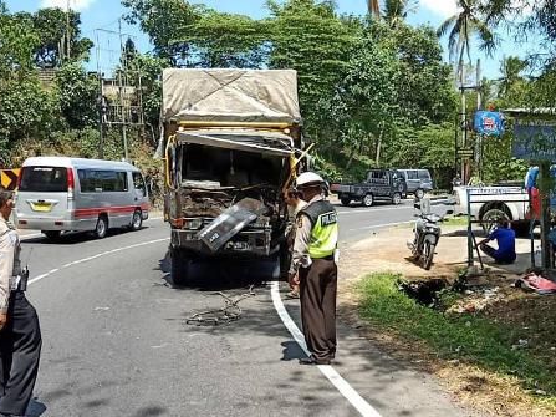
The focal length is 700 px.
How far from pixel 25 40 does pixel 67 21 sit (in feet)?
34.2

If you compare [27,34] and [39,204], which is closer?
[39,204]

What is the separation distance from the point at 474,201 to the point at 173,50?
27.5m

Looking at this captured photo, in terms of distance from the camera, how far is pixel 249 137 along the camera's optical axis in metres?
11.8

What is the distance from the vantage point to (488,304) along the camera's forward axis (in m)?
10.7

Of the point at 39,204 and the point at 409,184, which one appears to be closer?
the point at 39,204

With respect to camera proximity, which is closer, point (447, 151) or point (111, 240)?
point (111, 240)

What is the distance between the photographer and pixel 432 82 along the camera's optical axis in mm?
49377

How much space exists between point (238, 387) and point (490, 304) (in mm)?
6056

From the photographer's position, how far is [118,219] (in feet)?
70.9

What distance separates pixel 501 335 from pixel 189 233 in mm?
4987

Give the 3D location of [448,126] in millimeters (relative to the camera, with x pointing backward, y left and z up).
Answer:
(-49187, -11993, 5778)

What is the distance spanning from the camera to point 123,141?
37.0 metres

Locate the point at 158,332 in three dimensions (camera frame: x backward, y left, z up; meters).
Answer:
(-8.01, 1.37, -1.42)

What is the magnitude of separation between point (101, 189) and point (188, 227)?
397 inches

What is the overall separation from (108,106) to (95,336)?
30.8 metres

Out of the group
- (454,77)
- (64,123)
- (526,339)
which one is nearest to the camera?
(526,339)

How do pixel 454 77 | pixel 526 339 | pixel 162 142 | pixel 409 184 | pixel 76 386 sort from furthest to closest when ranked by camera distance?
pixel 454 77 > pixel 409 184 > pixel 162 142 > pixel 526 339 > pixel 76 386

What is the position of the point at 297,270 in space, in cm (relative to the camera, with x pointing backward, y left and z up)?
(-661, -19, -59)

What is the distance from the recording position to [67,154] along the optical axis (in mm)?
34090

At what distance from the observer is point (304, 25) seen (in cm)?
3728

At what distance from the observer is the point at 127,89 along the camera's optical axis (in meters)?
38.9

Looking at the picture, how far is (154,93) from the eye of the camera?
38.5 metres
